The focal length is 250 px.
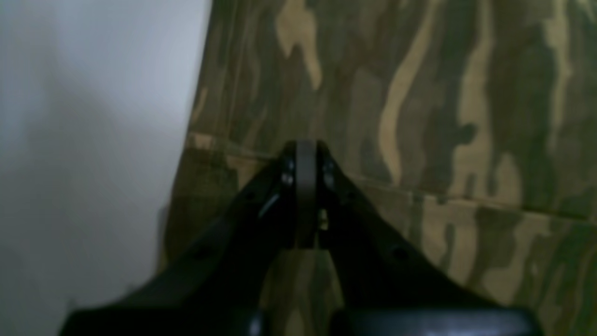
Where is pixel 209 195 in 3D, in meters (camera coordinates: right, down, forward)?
(-0.047, 0.012, 0.127)

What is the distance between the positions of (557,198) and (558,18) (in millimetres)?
80

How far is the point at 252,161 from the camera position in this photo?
12.5 centimetres

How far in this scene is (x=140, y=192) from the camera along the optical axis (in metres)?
0.130

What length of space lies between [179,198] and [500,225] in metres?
0.153

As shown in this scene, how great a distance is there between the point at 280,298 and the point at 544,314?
0.402 ft

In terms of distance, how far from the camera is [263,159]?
12.4 cm

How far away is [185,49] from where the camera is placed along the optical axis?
0.127 m

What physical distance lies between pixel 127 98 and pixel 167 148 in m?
0.034

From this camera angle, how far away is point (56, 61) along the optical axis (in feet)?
0.435

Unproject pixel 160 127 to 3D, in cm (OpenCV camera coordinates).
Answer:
(-7.3, -2.2, 12.8)

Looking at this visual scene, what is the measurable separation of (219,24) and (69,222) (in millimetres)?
131

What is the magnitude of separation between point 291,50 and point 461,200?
0.107 meters

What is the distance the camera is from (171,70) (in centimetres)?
12.7

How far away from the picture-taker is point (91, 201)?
13.2 cm

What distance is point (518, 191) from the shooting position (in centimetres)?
11.4

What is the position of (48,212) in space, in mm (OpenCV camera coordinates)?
(-138, 23, 135)

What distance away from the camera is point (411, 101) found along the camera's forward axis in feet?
0.386
